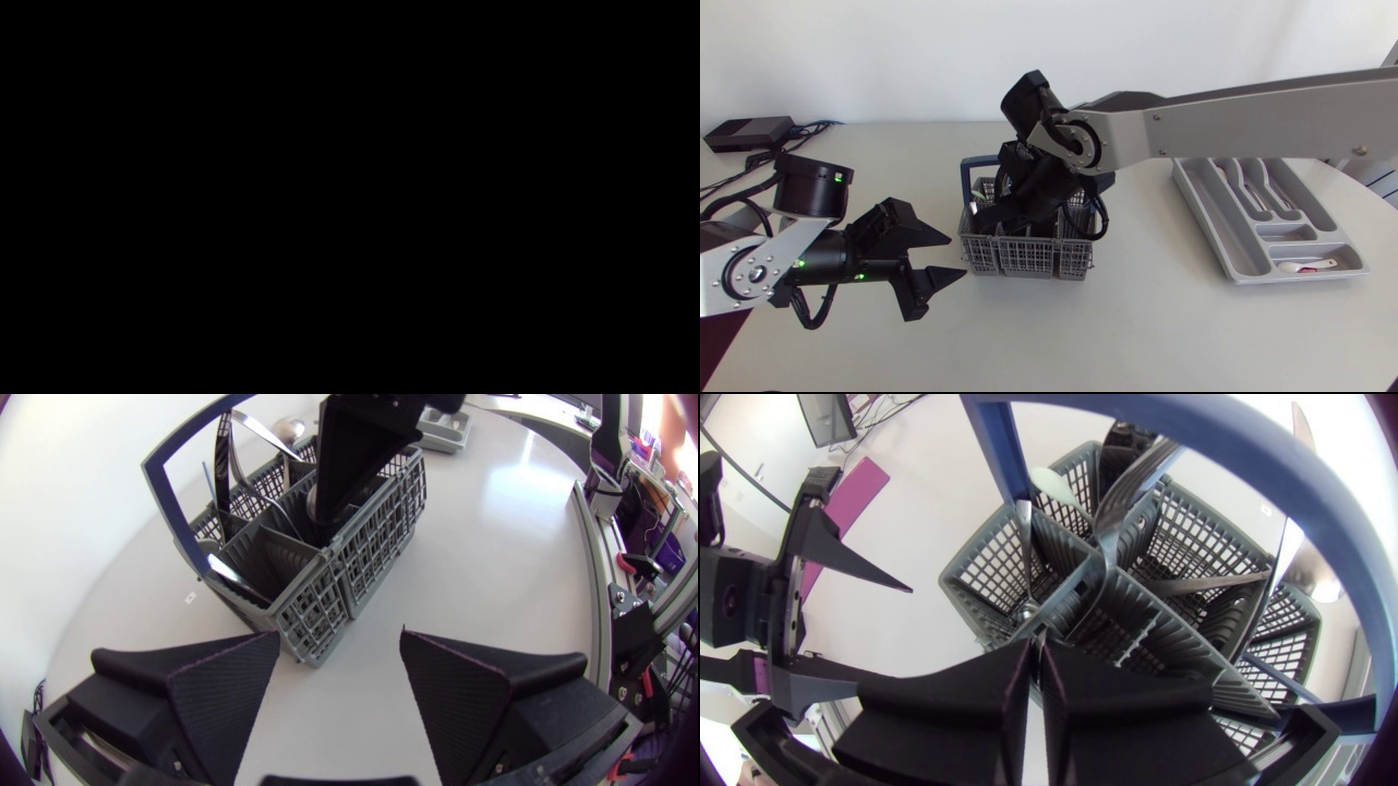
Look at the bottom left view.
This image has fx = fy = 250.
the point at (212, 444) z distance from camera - 23.2 inches
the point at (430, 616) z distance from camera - 9.3 inches
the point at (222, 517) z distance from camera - 7.7 inches
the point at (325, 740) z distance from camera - 7.0 inches
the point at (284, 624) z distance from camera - 5.6 inches
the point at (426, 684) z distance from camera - 3.3 inches
